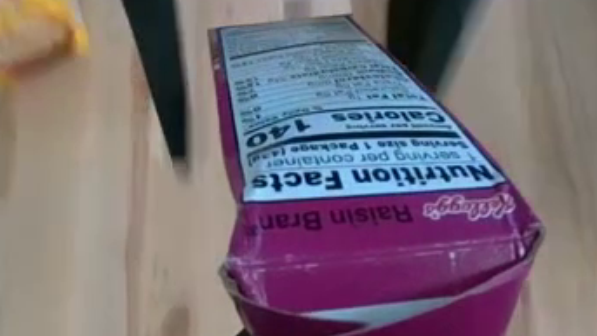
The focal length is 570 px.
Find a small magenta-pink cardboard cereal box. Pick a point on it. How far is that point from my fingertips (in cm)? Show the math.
Where the fingertips would meet: pixel (363, 328), depth ~ 10.9 cm
Small magenta-pink cardboard cereal box: pixel (389, 230), depth ~ 6.3 cm
Ahead = object depth - fingertip depth = 6.3 - 10.9 = -4.6 cm
Right of the fingertips ~ -0.2 cm
Down from the fingertips ~ -1.9 cm
Straight-line distance = sqrt(ahead**2 + right**2 + down**2) = sqrt((-4.6)**2 + (-0.2)**2 + (-1.9)**2) = 5.0 cm
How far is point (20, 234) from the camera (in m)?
0.355
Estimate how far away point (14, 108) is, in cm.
38.1
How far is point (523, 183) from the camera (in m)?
0.319
